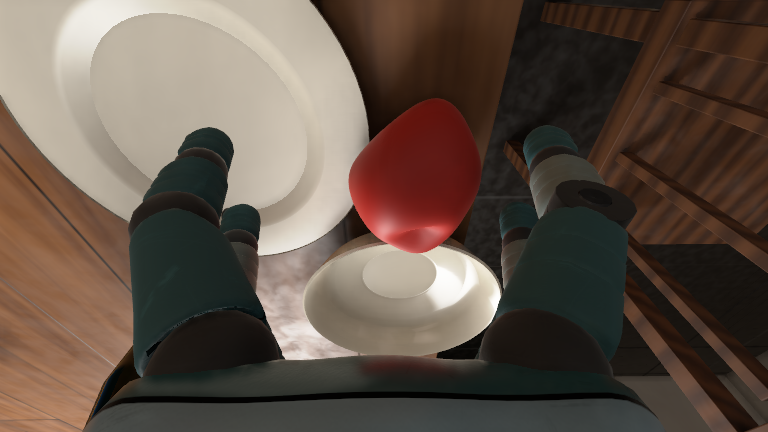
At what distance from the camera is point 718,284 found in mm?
1643

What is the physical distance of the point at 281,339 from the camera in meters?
0.407

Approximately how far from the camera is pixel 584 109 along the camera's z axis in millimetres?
1012

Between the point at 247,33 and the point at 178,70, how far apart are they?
0.057m

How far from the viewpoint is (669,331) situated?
48.5 centimetres

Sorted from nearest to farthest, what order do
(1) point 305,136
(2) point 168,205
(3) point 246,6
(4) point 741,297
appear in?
(2) point 168,205 < (3) point 246,6 < (1) point 305,136 < (4) point 741,297

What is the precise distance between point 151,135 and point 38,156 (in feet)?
0.341

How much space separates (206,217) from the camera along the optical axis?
0.241 ft

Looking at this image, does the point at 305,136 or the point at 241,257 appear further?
the point at 305,136

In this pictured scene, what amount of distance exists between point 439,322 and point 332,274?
14.3 cm

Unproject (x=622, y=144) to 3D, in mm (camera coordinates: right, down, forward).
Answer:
(467, -140, 559)

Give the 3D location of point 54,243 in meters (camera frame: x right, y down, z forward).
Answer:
(-0.330, 0.028, 0.286)

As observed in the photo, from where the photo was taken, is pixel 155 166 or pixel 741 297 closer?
pixel 155 166

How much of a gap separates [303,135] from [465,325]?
25.7 cm

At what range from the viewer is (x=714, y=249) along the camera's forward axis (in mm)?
1462

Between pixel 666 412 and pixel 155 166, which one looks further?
pixel 666 412

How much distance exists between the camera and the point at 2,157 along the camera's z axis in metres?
0.227

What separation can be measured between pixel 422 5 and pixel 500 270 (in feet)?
5.138

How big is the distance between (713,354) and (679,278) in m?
1.249

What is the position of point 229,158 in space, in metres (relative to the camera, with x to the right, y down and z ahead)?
(-0.057, -0.021, 0.106)

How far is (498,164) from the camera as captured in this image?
114.5 cm

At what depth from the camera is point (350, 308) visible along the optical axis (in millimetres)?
331

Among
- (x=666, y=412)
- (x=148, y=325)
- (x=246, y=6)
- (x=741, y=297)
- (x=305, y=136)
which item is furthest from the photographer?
(x=666, y=412)
